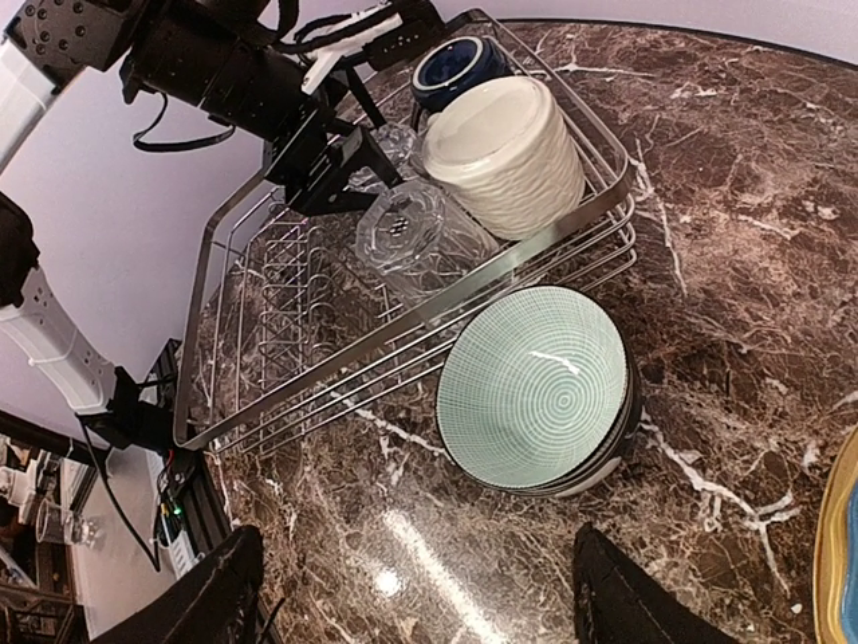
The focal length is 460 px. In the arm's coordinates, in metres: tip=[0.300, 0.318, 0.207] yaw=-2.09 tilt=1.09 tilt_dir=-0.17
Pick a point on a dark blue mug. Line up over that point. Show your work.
Dark blue mug: pixel (469, 61)
Spot straight below the gripper: (603, 553)
Gap right in the image: about -0.001 m
Gap up in the image: about 0.351 m
Image right, in the arm's axes = (cos(yaw), sin(yaw)) = (cos(-2.09), sin(-2.09)) = (-0.496, -0.868)
Image up, in the arm's axes = (-sin(yaw), cos(yaw)) = (0.868, -0.496)
Move = gap right * image right + gap up * image up = -0.001 * (-0.496, -0.868) + 0.351 * (0.868, -0.496) = (0.305, -0.173) m
Target = tip + move = (0.300, 0.318) + (0.305, -0.173) = (0.605, 0.145) m
Distance to move = sqrt(0.305^2 + (-0.173)^2) = 0.351 m
Lined up before the move (within 0.02 m)? 0.351 >= 0.02, so no
